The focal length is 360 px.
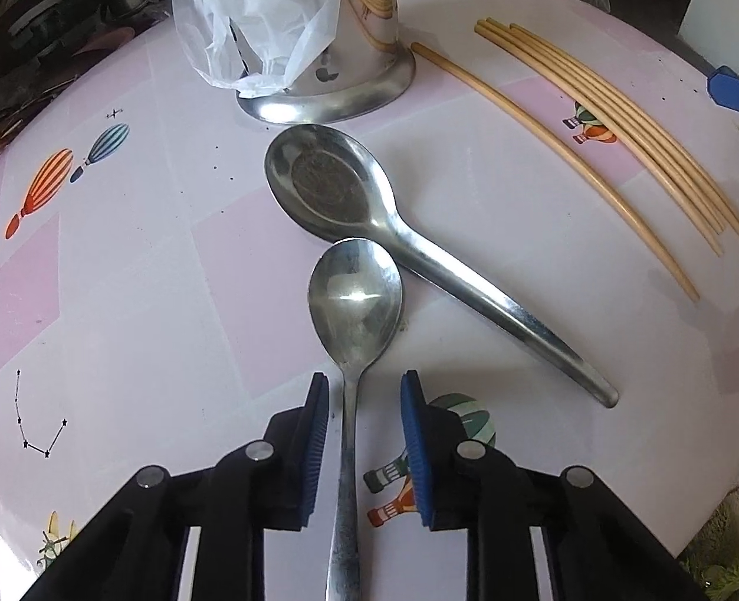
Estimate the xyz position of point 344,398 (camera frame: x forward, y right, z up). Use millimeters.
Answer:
(128, -9, -36)

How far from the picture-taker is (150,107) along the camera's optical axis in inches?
8.51

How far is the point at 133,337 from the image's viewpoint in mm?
148

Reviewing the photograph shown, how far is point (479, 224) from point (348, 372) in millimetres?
87

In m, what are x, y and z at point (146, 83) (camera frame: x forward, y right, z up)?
(0.231, -0.195, 0.189)

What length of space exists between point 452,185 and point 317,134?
0.068 meters

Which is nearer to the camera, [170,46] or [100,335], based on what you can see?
[100,335]

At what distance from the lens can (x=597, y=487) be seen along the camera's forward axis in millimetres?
61

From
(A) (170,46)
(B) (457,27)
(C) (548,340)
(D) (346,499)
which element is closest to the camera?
(D) (346,499)

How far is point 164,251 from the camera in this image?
0.165 m

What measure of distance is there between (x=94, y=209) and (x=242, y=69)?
0.133 meters

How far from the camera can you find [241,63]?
151mm

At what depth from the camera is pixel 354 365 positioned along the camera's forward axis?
0.131m

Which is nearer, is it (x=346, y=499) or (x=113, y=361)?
(x=346, y=499)

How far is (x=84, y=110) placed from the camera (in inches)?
9.08

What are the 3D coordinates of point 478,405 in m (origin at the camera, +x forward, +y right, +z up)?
(0.126, 0.040, -0.039)

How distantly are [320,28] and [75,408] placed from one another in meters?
0.217

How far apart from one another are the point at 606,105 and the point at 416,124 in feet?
0.453

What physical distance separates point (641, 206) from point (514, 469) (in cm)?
17.1

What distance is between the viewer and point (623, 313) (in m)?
0.135

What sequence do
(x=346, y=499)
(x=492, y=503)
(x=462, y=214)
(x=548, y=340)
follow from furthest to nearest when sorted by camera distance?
1. (x=462, y=214)
2. (x=548, y=340)
3. (x=346, y=499)
4. (x=492, y=503)

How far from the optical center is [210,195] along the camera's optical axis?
0.575 feet

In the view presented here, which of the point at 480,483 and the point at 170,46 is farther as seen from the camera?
the point at 170,46
